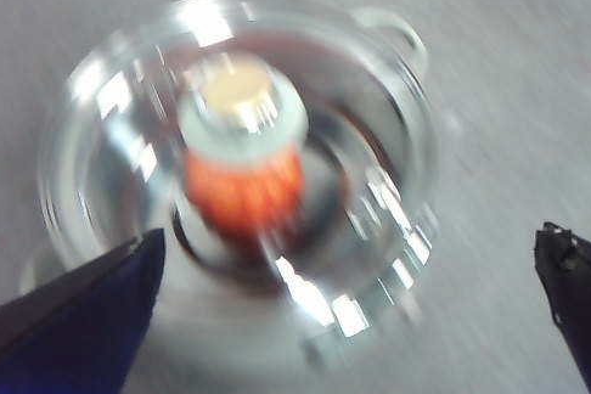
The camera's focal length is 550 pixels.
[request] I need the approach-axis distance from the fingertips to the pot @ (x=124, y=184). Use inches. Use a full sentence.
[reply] The pot @ (x=124, y=184) lies ahead of the gripper tips, along the gripper axis, by 9 inches.
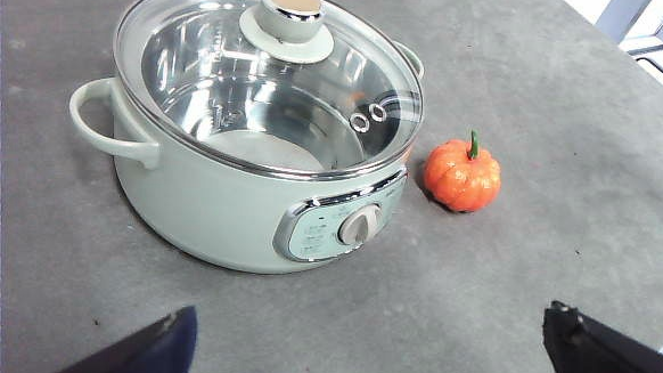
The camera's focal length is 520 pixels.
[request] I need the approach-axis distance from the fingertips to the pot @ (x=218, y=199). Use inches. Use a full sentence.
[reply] The pot @ (x=218, y=199) lies ahead of the gripper tips, along the gripper axis, by 9 inches.
